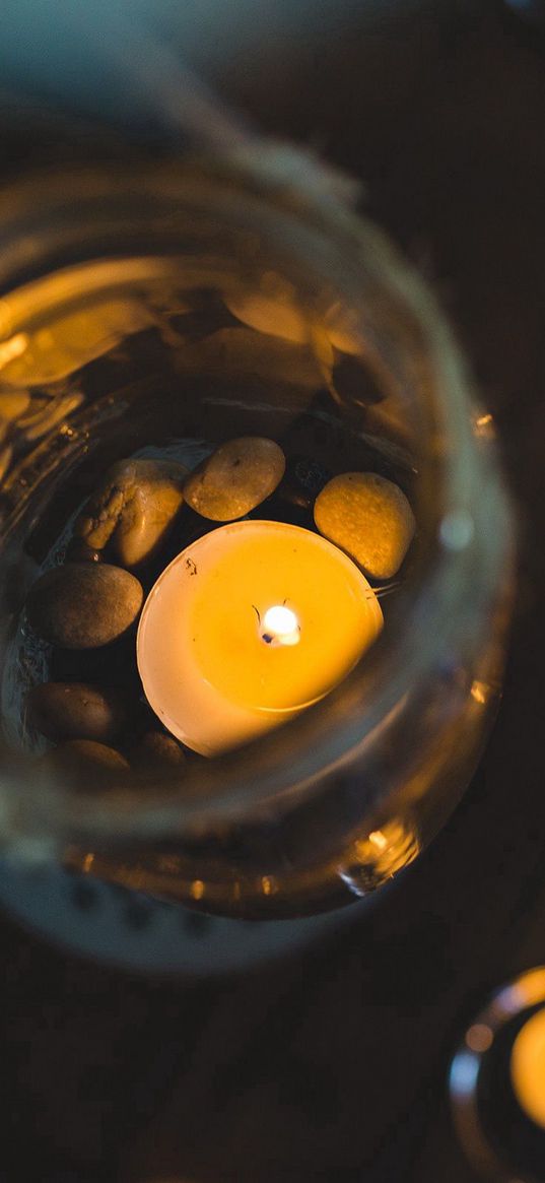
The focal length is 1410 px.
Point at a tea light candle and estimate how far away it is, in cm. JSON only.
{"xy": [251, 632], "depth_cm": 22.7}
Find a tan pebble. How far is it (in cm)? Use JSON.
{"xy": [84, 604], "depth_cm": 21.9}
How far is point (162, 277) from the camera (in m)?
0.218
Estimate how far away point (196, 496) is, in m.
0.226
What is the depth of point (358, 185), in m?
0.250
